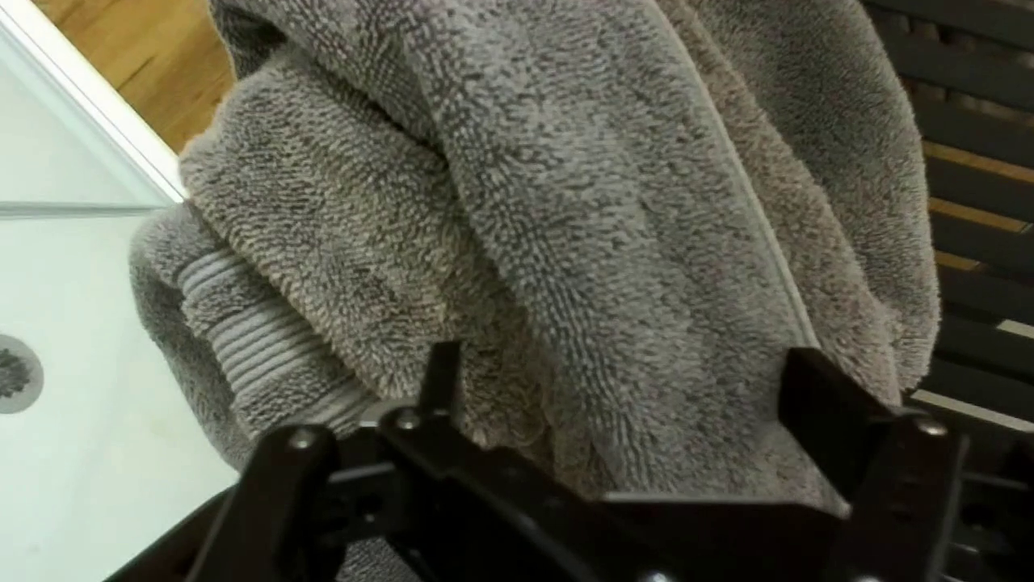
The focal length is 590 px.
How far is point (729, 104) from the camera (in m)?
0.177
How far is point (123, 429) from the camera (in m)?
0.844
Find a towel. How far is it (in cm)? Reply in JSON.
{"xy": [594, 187], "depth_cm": 14.2}
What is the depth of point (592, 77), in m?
0.152
